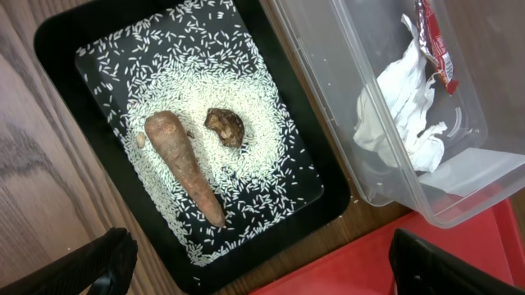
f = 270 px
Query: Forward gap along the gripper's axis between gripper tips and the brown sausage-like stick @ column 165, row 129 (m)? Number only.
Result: 0.145
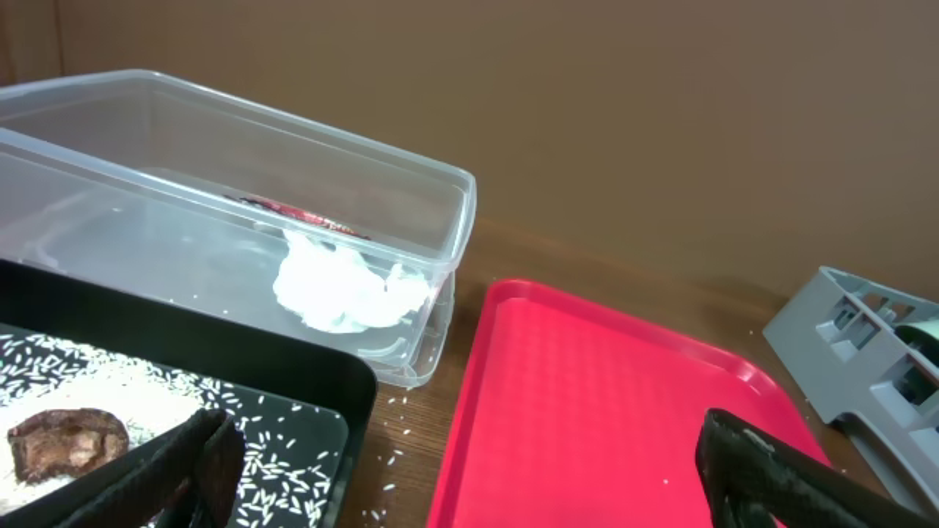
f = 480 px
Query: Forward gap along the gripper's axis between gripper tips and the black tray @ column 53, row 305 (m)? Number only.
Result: 0.165
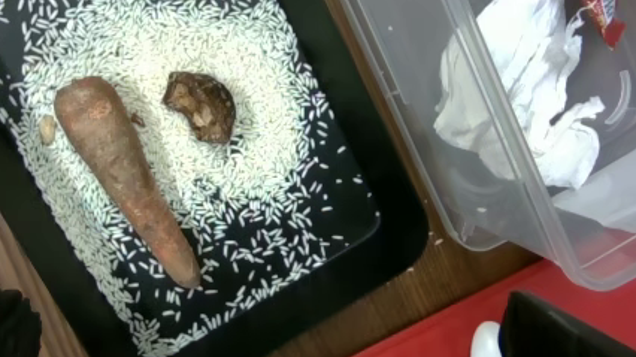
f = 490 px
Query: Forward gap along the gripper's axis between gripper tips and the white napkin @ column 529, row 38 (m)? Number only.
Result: 0.223
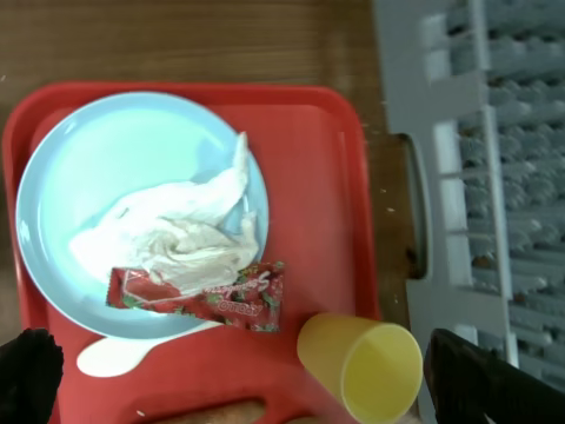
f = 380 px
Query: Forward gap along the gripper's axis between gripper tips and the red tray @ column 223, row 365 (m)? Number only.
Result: 0.164
